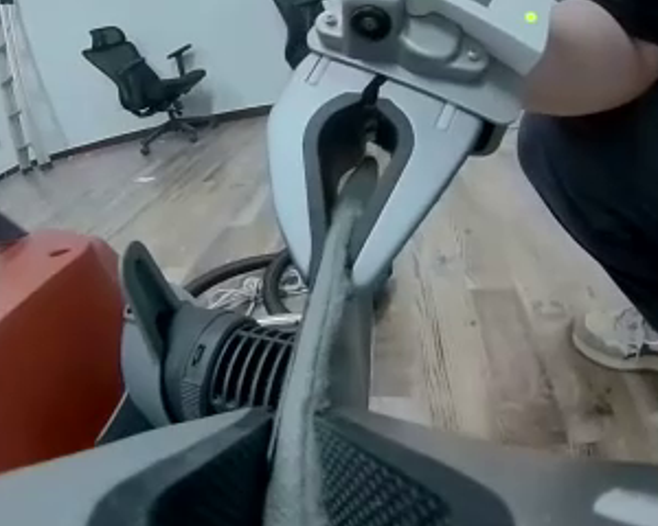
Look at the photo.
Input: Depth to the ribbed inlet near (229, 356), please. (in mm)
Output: 143
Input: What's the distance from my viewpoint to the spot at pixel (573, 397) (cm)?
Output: 47.9
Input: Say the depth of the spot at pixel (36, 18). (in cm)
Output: 199.1
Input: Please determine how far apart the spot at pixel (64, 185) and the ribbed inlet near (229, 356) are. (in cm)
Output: 265.1
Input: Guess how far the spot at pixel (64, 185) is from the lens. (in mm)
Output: 1922
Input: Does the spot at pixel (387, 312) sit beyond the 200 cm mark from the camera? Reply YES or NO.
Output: NO
